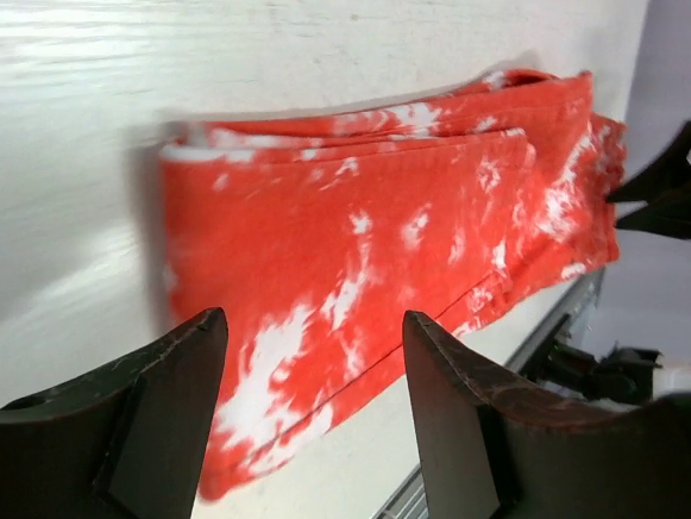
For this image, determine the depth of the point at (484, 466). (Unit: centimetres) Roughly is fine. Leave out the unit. 7
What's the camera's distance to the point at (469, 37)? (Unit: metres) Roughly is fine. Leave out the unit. 0.33
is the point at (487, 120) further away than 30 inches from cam no
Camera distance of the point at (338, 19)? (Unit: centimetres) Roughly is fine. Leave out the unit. 23
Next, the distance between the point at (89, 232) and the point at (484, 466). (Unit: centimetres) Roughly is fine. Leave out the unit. 15
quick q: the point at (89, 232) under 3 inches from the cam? no
